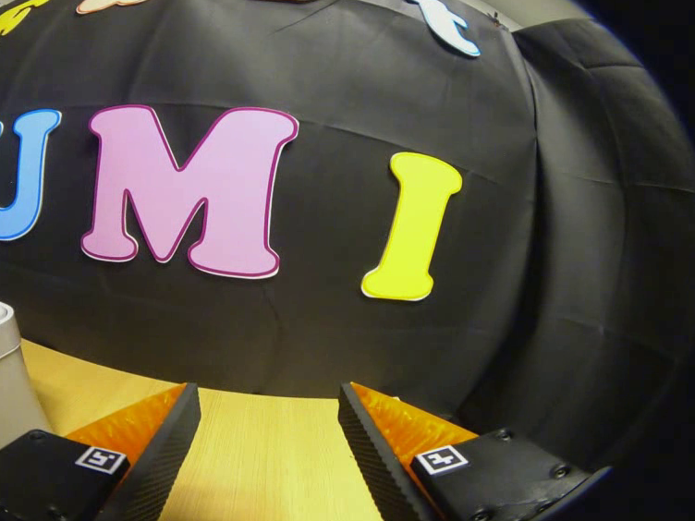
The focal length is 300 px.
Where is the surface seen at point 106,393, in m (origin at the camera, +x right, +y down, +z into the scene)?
(-0.443, 0.306, 0.376)

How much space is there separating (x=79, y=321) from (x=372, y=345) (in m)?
0.600

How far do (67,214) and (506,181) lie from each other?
34.09 inches

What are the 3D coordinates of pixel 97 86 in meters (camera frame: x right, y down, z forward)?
(-0.383, -0.348, 0.275)

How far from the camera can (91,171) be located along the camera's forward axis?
0.317m

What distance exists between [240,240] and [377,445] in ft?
1.316

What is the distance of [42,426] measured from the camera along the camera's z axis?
0.165 m

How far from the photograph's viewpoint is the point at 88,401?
32.8cm

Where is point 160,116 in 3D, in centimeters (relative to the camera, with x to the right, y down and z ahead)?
(-26.6, -25.7, 33.4)

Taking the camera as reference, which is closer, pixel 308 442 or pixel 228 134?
pixel 228 134

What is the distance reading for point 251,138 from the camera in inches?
15.27

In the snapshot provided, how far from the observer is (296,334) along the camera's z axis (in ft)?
1.704

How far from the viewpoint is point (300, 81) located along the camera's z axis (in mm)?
392

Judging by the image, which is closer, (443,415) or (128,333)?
(128,333)

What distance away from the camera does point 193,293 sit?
0.438m

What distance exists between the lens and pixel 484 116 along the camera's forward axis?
1.714ft

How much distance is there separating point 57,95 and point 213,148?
35.1 cm

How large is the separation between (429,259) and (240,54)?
0.526 metres

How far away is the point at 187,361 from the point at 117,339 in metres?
0.152

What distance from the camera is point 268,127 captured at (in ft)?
1.283

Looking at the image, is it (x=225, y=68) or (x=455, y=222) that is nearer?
(x=225, y=68)
